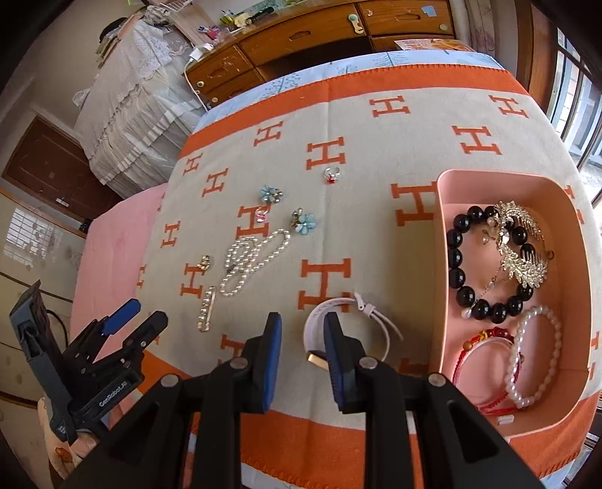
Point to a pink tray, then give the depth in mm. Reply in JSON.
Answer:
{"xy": [448, 187], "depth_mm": 141}

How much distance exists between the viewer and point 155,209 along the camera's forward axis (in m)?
0.67

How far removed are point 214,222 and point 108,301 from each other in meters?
0.80

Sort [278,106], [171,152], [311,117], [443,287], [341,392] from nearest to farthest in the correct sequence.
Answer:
[341,392] < [443,287] < [311,117] < [278,106] < [171,152]

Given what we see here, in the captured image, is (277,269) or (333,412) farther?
(277,269)

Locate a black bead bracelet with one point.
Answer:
(457, 263)

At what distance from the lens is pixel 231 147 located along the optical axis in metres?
0.33

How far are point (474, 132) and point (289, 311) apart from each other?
0.27 meters

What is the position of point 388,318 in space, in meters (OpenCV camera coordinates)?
(0.065, 0.044, 0.162)

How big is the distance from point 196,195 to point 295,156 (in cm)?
17.4

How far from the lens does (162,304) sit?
0.937ft

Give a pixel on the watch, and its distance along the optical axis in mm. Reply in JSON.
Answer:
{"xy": [349, 323], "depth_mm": 173}

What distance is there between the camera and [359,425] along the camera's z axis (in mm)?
141

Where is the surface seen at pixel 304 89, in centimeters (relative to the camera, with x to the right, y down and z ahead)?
(0.5, -28.0, 30.5)

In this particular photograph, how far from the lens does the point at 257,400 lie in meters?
0.07

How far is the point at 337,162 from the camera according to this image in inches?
8.97

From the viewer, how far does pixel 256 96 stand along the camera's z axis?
37.1 cm

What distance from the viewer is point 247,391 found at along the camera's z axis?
2.77 inches

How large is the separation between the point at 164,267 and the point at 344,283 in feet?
0.90

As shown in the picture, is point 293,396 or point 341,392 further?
point 293,396
